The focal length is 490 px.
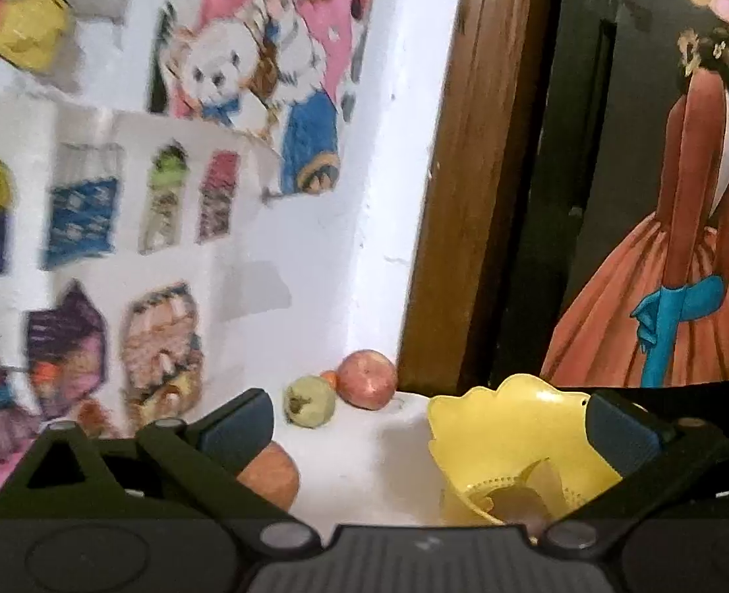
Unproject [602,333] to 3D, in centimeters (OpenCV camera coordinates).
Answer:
(42.5, 7.0, 80.6)

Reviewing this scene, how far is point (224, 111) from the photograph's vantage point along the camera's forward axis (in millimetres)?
306

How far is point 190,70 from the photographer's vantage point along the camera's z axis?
0.864ft

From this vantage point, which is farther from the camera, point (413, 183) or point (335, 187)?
point (413, 183)

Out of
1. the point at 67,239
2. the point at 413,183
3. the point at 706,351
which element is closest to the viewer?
the point at 67,239

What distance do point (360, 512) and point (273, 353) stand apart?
6.54 inches

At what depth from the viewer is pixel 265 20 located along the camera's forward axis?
0.307 m

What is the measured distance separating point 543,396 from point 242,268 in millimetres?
286

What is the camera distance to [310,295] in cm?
49.8

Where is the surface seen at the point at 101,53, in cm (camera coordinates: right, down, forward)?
(-13.9, -11.9, 20.1)

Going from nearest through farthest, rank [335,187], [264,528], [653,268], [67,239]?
[264,528]
[67,239]
[335,187]
[653,268]

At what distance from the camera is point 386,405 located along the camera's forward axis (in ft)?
1.828

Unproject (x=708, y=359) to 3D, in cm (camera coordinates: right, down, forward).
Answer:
(74.4, 14.7, 87.3)

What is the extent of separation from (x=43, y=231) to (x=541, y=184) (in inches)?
26.49

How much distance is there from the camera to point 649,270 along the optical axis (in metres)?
0.775

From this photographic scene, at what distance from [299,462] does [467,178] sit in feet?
1.124

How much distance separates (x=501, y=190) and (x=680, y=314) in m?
0.559

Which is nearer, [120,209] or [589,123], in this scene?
[120,209]

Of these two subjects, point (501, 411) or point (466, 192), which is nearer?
point (501, 411)

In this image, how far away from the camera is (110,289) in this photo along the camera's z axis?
0.254 metres

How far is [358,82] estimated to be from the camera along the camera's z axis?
1.509 feet

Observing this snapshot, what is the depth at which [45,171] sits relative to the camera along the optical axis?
19.0 cm

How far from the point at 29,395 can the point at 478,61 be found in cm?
50.7
